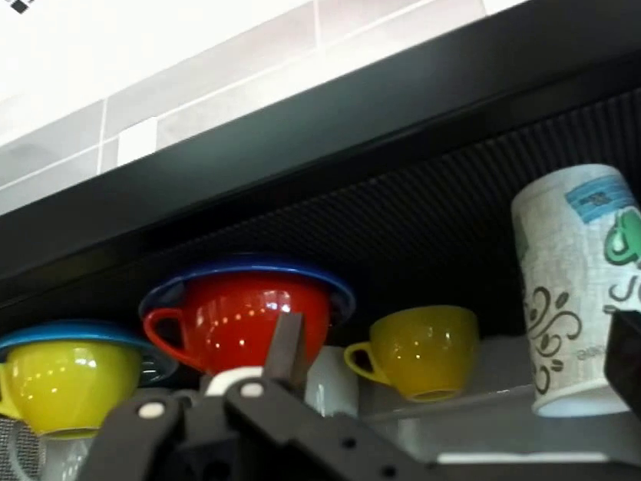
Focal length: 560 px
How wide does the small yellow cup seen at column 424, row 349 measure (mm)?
76

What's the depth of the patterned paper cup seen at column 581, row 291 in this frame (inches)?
10.0

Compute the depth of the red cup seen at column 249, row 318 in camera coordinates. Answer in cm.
32.3

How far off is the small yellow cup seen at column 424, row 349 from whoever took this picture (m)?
0.444

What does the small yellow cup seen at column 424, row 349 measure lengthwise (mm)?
112

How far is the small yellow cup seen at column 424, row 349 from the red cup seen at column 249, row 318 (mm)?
172

